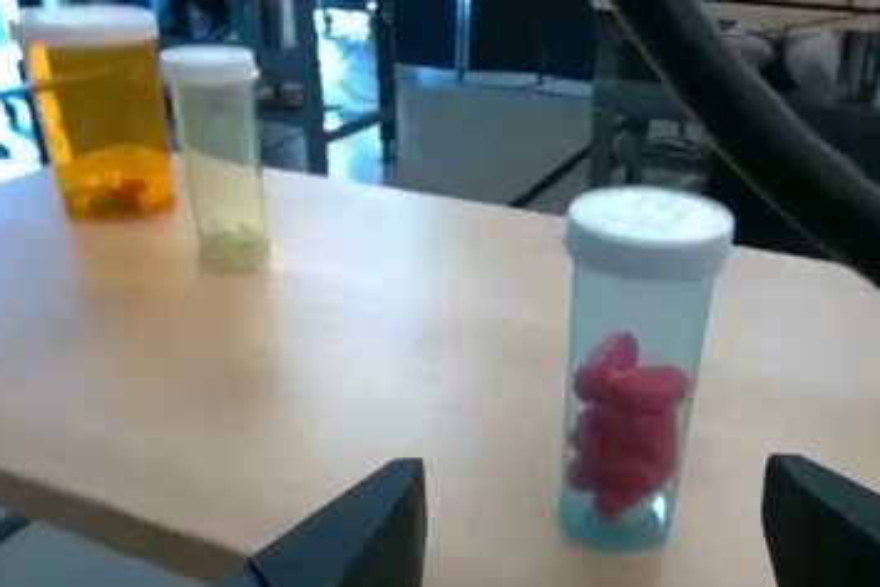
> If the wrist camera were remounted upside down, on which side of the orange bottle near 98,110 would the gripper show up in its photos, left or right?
left
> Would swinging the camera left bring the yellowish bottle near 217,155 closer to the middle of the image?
yes
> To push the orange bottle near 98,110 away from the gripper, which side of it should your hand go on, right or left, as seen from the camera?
right
